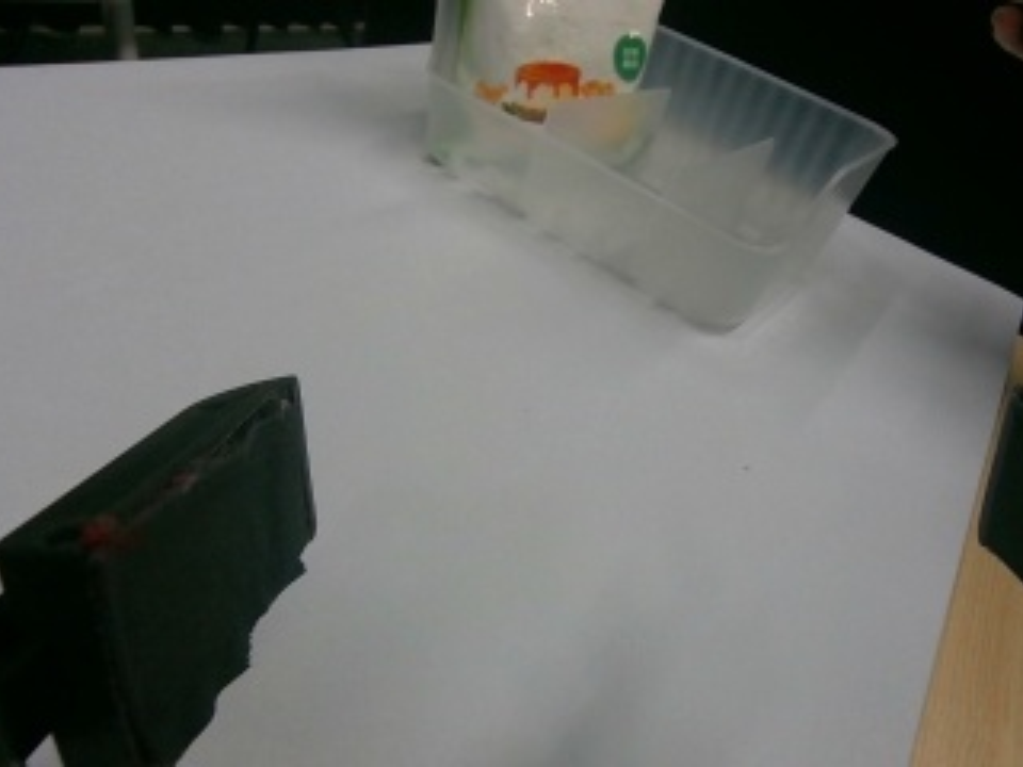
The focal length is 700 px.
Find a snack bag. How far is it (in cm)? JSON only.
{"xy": [545, 52], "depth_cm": 38.5}
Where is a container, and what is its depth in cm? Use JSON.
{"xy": [692, 177], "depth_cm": 33.9}
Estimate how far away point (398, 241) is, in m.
0.329
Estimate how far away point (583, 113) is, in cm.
37.4
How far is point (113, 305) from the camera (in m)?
0.245
